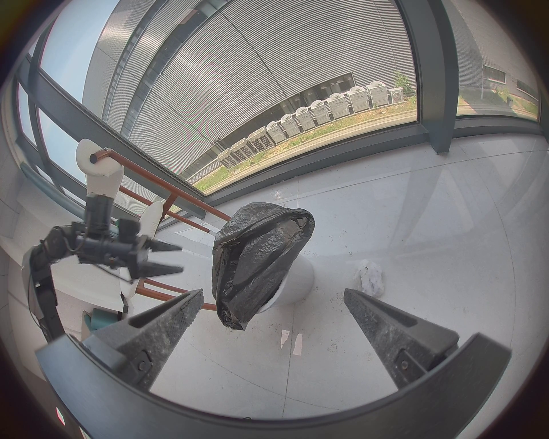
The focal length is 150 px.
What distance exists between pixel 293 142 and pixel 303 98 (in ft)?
0.712

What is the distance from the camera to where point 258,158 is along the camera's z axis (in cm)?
78.6

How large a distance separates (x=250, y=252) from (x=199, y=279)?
0.711m

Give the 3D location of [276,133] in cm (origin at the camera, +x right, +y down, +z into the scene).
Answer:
(1.4, -40.8, 64.1)

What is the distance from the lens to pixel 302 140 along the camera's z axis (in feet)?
2.144

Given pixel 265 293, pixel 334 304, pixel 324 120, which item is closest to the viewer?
pixel 265 293

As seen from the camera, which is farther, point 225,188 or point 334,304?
point 225,188

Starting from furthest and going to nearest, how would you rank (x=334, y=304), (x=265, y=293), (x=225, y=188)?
1. (x=225, y=188)
2. (x=334, y=304)
3. (x=265, y=293)

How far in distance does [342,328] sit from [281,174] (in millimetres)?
696

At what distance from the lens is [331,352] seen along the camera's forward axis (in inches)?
13.21

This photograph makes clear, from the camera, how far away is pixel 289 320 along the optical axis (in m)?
0.452

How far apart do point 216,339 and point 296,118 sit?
107.8 centimetres

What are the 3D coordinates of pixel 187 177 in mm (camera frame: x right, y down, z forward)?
(-617, -307, 954)

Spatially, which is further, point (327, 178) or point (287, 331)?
point (327, 178)

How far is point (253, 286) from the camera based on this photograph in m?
0.283

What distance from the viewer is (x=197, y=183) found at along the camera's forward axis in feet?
3.349

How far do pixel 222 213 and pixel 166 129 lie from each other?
22.24 inches

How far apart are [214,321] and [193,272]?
0.389 meters

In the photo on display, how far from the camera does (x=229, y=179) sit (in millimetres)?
954

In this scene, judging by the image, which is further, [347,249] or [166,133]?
[166,133]

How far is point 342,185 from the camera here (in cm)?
56.7

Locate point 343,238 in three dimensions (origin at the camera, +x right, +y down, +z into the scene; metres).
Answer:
(0.240, 0.064, 0.480)

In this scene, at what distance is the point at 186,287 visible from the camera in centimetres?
85.7
